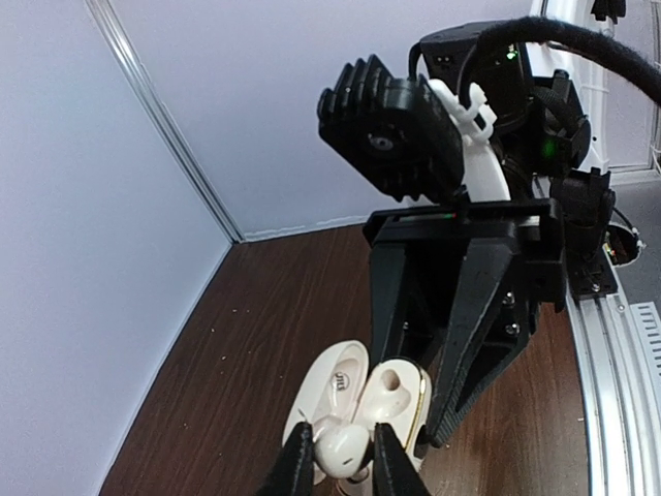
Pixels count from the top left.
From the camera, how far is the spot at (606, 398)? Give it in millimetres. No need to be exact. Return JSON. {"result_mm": 287}
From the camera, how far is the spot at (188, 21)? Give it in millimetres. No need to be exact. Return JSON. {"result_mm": 540}
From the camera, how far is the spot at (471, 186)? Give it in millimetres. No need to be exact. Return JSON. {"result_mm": 145}
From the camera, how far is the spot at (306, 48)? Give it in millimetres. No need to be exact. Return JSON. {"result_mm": 546}
